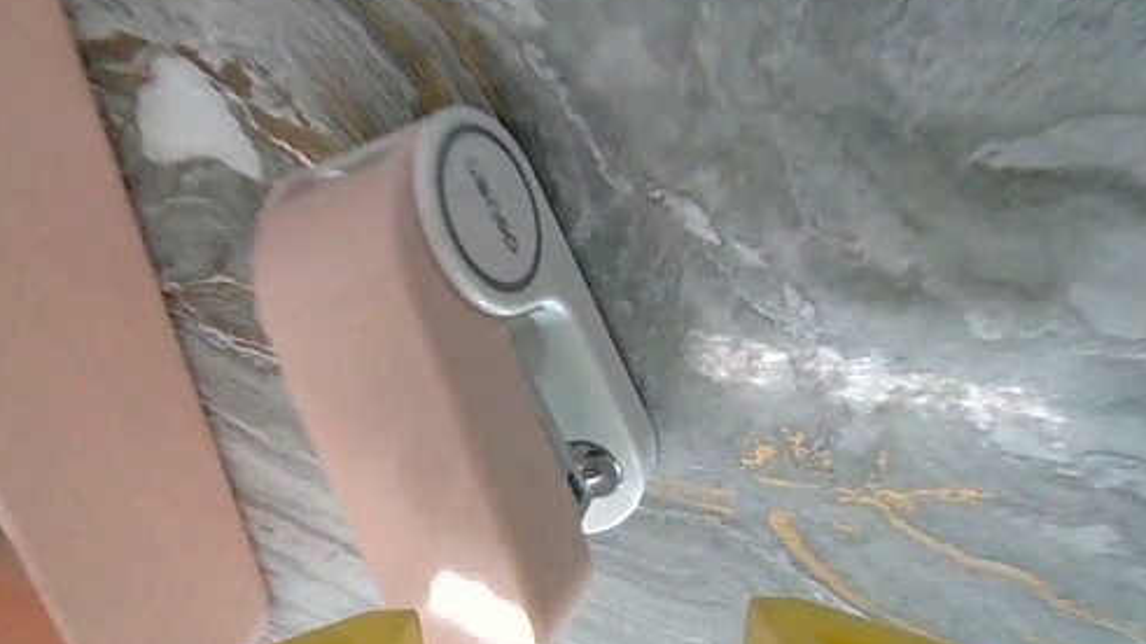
Looking at this photo, what's the depth of the stapler near (421,418)?
Answer:
The stapler near (421,418) sits about 97 millimeters away.
Measure longest side of the stapler near (421,418).
Answer:
Looks like 60 millimeters.
